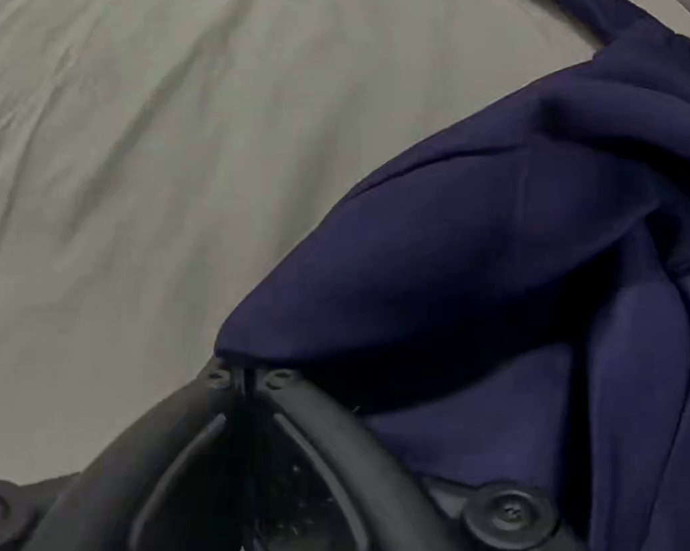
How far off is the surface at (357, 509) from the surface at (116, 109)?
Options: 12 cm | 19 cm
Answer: 19 cm
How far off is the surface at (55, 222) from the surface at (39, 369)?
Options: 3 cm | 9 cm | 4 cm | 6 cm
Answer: 6 cm
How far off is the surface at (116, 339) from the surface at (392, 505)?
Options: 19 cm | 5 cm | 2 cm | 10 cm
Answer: 10 cm
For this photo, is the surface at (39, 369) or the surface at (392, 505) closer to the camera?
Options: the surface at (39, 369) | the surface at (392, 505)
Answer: the surface at (392, 505)
